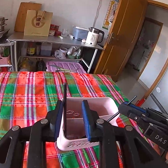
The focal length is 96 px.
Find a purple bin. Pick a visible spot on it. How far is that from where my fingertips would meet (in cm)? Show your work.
Where the fingertips would meet: pixel (72, 103), depth ≈ 13.1 cm
Purple bin: pixel (65, 67), depth ≈ 135.7 cm
Forward = object depth − fingertip depth = 135.7 − 13.1 = 122.6 cm
Right of the fingertips ≈ -11.3 cm
Down from the fingertips ≈ -18.6 cm
Total distance = √(forward² + right² + down²) = √(122.6² + (-11.3)² + (-18.6)²) = 124.5 cm
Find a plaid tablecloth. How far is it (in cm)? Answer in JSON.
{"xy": [15, 101], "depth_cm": 31.2}
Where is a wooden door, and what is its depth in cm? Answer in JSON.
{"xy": [124, 31], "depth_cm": 119.1}
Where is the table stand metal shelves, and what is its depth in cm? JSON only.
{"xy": [55, 39], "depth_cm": 106.8}
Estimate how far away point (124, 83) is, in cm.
215.5
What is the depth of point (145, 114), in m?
0.123
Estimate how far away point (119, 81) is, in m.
2.149
